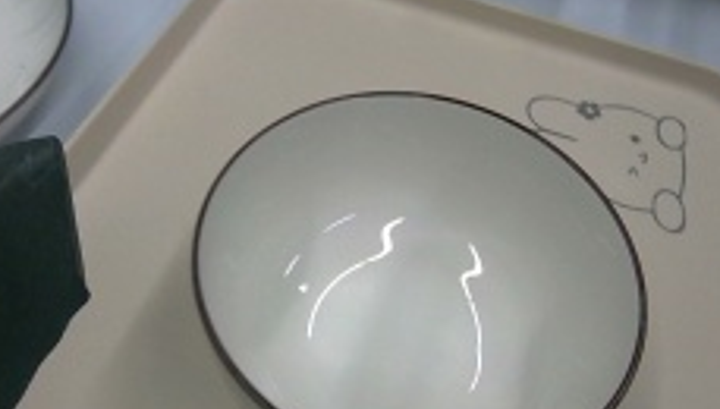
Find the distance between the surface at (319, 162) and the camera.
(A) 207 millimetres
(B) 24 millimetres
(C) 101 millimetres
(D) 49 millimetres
A
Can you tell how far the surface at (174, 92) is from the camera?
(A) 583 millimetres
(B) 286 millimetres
B
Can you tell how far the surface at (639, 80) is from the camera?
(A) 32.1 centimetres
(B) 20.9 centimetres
A
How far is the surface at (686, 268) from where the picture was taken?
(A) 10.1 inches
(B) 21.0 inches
A
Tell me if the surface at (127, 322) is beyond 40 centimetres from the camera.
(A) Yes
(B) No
B
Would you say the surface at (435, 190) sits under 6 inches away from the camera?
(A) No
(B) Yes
A
